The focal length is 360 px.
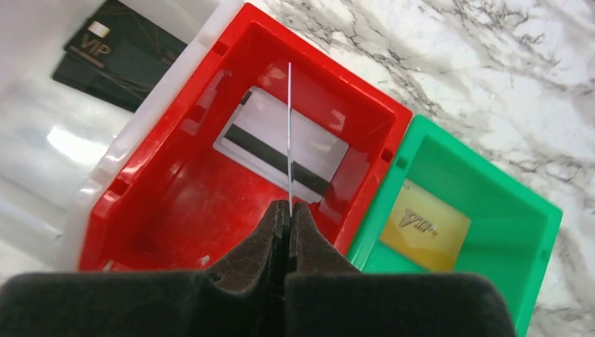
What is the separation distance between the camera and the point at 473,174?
22.8 cm

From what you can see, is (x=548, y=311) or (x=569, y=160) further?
(x=569, y=160)

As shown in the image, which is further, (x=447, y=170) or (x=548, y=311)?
(x=548, y=311)

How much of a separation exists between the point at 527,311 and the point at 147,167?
23.1cm

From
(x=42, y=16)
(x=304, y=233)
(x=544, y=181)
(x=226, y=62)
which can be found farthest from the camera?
(x=544, y=181)

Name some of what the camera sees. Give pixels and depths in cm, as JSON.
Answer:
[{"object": "white bin", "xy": [201, 6], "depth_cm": 22.0}, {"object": "red bin", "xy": [160, 211], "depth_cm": 24.3}, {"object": "green bin", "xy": [521, 236], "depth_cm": 23.7}, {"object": "thin held card", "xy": [290, 129], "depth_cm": 26.8}]

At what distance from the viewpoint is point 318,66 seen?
20.6 cm

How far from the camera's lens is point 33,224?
19.1cm

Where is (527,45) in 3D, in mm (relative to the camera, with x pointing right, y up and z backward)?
(233, 124, -351)

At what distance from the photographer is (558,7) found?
1.215 ft

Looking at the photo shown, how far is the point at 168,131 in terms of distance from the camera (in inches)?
7.00

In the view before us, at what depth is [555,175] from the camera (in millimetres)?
330

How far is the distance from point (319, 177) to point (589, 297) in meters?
0.274

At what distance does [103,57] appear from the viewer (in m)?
0.252

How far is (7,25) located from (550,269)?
1.452 ft

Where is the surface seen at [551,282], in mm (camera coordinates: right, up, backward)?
(225, -101, -308)

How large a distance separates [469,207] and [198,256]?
0.205 m

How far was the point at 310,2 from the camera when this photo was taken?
11.94 inches
